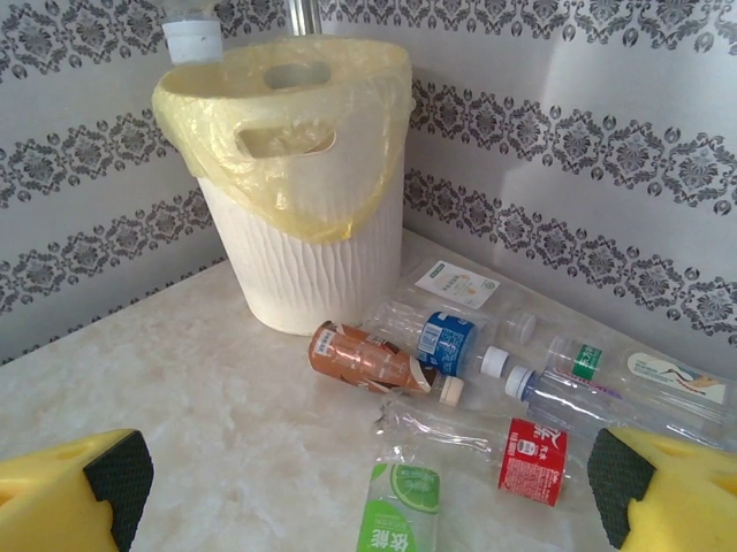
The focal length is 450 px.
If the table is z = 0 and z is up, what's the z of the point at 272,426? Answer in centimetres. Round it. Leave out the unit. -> 0
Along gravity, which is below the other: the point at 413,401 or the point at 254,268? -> point at 413,401
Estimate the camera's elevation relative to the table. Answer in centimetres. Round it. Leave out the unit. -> 40
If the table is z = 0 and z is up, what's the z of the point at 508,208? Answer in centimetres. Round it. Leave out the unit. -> 9
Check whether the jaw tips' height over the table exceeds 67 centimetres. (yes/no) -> no
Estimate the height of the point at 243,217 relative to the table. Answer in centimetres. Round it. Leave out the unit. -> 18
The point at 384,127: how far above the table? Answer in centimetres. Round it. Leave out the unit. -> 26
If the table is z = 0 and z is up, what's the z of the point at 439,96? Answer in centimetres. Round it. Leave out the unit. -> 22
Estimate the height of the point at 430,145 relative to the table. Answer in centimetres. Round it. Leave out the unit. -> 15
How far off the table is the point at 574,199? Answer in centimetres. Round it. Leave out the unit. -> 14
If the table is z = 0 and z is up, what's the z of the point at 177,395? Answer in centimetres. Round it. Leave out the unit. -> 0
